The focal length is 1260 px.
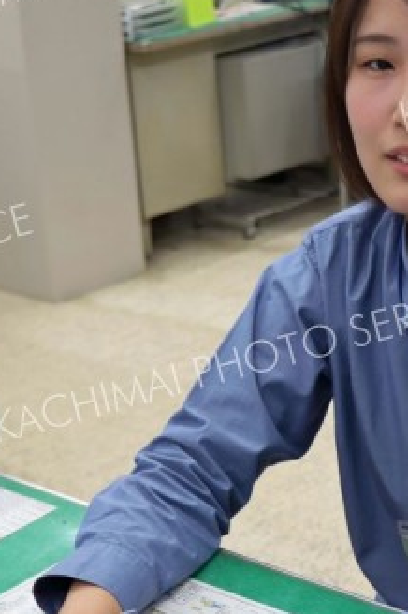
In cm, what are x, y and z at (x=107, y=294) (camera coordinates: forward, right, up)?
(432, -33, 4)

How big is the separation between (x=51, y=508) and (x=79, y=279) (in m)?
3.01

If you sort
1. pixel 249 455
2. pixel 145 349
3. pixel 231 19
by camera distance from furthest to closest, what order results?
pixel 231 19 > pixel 145 349 > pixel 249 455

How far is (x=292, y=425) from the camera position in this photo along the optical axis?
134 centimetres

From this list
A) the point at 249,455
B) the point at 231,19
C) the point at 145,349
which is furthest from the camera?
the point at 231,19

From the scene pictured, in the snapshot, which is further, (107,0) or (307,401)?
(107,0)

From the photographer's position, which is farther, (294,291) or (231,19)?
(231,19)

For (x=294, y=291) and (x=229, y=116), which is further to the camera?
(x=229, y=116)

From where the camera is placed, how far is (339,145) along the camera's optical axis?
52.4 inches

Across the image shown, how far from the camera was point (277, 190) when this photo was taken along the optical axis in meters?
5.38

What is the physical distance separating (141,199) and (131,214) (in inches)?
4.4

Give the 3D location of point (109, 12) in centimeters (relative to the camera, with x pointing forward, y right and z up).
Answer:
(421, -31, 97)

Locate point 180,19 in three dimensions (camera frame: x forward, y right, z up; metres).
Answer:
(4.59, -0.08, 1.03)

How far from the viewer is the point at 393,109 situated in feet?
3.74

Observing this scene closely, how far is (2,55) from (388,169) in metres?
3.08

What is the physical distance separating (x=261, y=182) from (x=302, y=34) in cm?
70

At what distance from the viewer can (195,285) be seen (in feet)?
14.2

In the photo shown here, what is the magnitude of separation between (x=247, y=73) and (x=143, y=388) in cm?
166

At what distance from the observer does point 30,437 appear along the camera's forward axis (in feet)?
10.8

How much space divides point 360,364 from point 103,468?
1.85 metres

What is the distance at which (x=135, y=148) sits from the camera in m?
4.48

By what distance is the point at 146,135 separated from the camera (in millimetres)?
4515

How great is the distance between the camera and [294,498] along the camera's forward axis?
112 inches
